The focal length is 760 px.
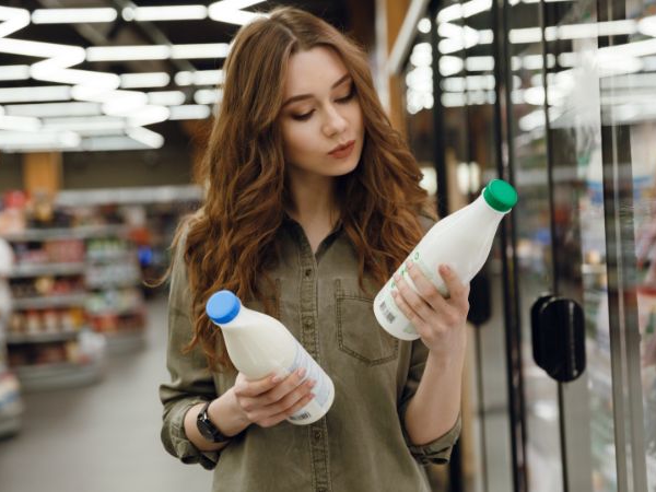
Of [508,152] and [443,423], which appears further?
[508,152]

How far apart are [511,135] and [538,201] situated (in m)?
0.50

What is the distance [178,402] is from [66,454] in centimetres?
477

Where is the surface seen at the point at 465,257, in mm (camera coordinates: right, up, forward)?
(189, -16, 1042)

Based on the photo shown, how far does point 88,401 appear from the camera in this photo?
7.72m

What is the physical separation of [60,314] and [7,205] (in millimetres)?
3202

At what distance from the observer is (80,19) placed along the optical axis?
24.6 ft

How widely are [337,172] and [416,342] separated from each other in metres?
0.36

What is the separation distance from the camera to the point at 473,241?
1034mm

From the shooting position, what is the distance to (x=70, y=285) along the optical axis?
939cm

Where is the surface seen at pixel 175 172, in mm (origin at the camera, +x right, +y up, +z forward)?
(-4706, 2278, 23509)

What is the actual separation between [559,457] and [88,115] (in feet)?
43.6

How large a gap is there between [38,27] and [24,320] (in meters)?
3.30

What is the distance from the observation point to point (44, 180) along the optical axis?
2037 centimetres

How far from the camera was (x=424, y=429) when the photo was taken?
1.34 meters

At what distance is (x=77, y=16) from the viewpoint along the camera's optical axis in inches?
294

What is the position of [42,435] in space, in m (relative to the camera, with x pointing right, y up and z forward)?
(-2.41, -1.60, 6.42)

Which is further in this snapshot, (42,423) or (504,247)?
(42,423)

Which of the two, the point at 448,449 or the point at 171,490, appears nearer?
the point at 448,449

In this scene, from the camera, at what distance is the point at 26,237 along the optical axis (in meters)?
9.58

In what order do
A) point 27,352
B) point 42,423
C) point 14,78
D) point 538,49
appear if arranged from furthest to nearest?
1. point 14,78
2. point 27,352
3. point 42,423
4. point 538,49

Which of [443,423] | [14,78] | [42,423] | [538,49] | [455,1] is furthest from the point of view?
[14,78]

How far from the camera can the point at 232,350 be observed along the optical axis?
3.59 ft
